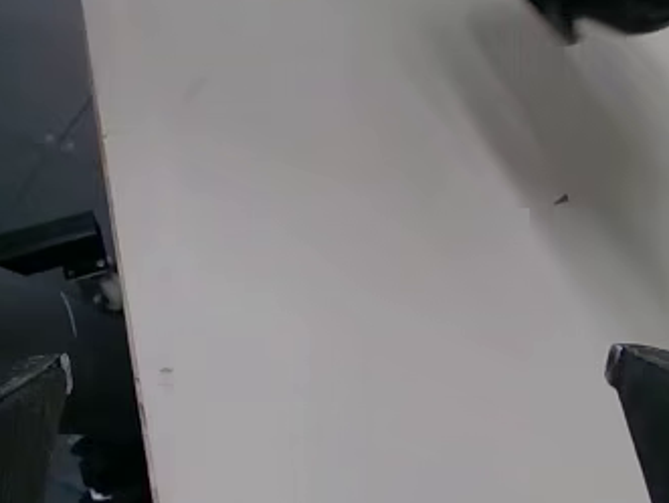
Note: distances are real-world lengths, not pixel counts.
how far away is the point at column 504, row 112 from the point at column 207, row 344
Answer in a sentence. The distance of the point at column 207, row 344 from the point at column 504, row 112 is about 0.163 metres.
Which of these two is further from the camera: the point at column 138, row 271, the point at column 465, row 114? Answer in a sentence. Depth comparison of the point at column 138, row 271 and the point at column 465, row 114: the farther is the point at column 465, row 114.
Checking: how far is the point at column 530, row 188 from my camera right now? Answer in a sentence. The photo places the point at column 530, row 188 at a depth of 0.327 metres.
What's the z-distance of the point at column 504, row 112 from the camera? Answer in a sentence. From where the picture was taken, the point at column 504, row 112 is about 0.351 metres away.
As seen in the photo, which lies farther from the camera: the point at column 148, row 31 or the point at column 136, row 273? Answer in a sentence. Between the point at column 148, row 31 and the point at column 136, row 273, the object deeper in the scene is the point at column 148, row 31.
